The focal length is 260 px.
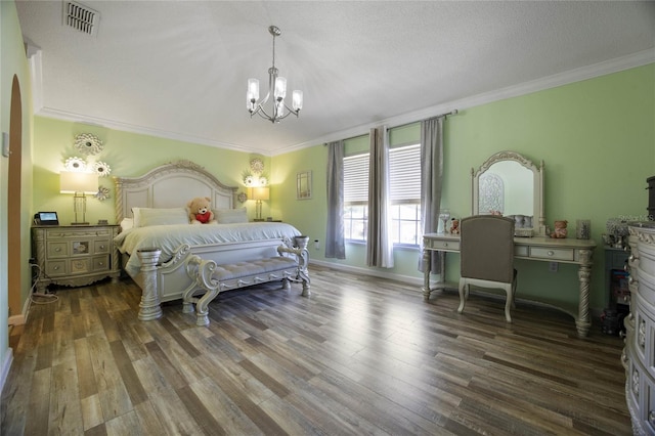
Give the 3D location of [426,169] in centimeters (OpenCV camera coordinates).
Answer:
(135, -67, 355)

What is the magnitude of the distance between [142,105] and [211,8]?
7.58ft

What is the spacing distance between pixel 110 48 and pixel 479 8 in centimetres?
320

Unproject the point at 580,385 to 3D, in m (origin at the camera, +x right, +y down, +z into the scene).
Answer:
(1.53, 1.01, 1.56)

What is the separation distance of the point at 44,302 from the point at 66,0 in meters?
3.04

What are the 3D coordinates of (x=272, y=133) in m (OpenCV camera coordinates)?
(-1.03, -1.59, 4.88)

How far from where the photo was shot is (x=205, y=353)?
192 centimetres

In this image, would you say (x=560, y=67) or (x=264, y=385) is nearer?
(x=264, y=385)

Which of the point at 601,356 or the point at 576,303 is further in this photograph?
the point at 576,303

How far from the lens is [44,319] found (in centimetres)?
246

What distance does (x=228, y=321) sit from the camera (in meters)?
2.48

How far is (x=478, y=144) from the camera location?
3.27 meters

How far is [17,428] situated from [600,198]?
4.56 m

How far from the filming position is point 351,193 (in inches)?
182

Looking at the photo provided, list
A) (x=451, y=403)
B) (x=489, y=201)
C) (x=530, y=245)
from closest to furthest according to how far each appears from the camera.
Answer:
(x=451, y=403) < (x=530, y=245) < (x=489, y=201)

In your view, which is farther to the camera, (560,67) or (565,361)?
(560,67)

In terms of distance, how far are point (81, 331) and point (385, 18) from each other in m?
3.65

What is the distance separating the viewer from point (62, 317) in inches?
99.3

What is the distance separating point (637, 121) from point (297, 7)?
10.6 feet

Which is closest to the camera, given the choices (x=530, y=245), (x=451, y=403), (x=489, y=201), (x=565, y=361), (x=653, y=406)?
(x=653, y=406)

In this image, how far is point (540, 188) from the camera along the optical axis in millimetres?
2848

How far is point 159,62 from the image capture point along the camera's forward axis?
2678mm

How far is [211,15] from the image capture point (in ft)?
6.86
